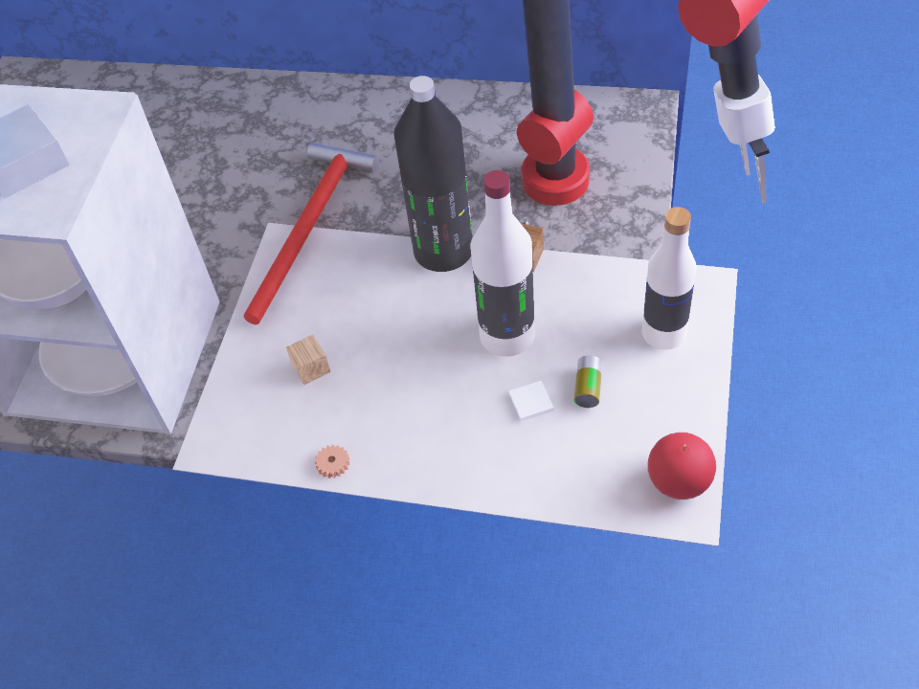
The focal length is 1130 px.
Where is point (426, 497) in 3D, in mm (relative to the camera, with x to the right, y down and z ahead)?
(-41, 190, 1411)

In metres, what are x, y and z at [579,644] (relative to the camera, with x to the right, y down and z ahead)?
(0.232, 0.579, 2.183)

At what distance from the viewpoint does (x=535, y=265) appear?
1.609 metres

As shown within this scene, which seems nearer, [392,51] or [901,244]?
[392,51]

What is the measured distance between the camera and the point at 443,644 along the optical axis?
2204mm

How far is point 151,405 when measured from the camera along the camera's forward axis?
1.442 metres

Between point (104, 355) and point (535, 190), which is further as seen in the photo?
point (535, 190)

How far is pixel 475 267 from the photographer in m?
1.408

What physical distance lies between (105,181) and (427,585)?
49.81 inches

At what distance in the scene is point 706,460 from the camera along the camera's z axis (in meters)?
1.336

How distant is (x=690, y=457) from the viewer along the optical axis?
133.1 cm

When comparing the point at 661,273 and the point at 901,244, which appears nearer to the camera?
the point at 661,273

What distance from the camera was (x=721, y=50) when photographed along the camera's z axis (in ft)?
4.222

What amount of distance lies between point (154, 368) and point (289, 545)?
3.299 feet

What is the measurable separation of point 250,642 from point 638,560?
0.791 meters

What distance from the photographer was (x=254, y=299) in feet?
5.213

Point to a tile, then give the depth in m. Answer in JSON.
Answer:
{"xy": [531, 401], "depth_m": 1.473}

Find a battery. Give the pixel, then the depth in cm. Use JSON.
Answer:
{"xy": [588, 382], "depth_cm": 145.4}

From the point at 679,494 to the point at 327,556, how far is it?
1154 mm
